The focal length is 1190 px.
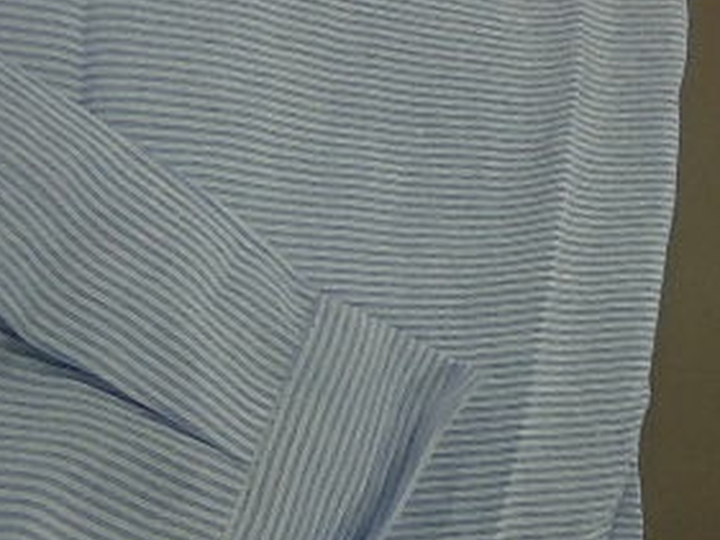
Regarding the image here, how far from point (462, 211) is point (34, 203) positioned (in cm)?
11.1

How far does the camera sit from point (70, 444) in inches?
8.79

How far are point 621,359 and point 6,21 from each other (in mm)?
174

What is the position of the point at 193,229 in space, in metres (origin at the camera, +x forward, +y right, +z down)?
(0.250, -0.035, -0.009)

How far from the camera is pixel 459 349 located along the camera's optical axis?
11.25 inches

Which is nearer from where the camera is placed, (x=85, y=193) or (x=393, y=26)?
(x=85, y=193)

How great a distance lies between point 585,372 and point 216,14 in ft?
0.421

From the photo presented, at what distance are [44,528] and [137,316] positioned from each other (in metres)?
0.046

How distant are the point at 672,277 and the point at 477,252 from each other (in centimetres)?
7.4

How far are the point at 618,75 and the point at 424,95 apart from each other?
69 mm

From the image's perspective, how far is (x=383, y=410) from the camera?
267mm

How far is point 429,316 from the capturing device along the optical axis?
284mm

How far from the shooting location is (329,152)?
279mm

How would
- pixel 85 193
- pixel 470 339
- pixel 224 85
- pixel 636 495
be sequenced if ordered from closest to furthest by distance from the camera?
pixel 85 193, pixel 224 85, pixel 470 339, pixel 636 495

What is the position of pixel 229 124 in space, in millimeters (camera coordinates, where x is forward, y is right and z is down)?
(263, -29, -32)

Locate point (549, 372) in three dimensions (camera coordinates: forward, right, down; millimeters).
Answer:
(298, 47, 26)

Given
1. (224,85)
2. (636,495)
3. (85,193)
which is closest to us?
(85,193)

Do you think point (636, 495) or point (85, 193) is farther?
point (636, 495)

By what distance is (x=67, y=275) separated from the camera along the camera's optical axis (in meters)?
0.231

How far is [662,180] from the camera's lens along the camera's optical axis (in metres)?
0.337

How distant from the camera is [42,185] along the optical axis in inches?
9.11

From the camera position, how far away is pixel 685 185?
13.75 inches

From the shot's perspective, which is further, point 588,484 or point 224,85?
point 588,484
